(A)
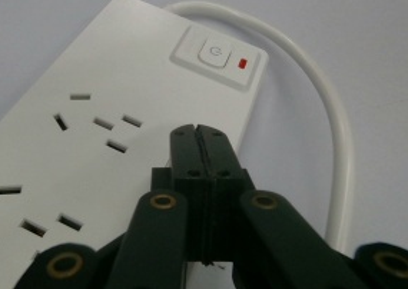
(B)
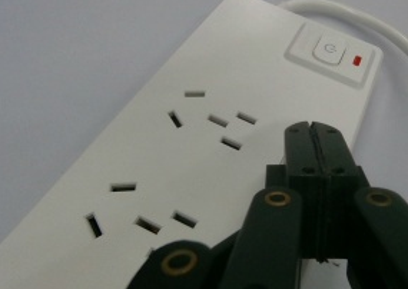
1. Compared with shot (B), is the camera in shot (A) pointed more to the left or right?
right
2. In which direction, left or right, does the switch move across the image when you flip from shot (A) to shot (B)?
right
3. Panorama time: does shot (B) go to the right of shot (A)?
no
